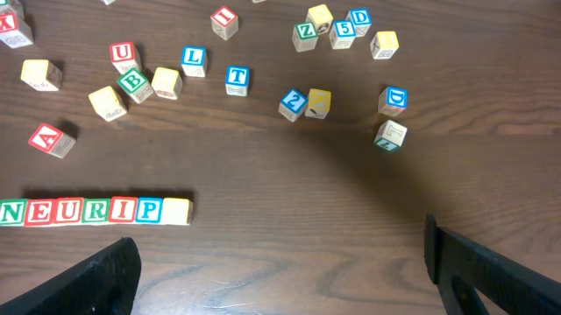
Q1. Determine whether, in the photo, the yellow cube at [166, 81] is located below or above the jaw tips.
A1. above

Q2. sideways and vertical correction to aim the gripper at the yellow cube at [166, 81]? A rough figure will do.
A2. left: 15 cm / up: 0 cm

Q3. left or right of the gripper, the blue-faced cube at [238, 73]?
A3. left

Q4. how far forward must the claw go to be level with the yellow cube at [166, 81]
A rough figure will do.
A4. 32 cm

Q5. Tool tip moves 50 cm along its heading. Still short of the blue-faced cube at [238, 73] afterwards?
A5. no

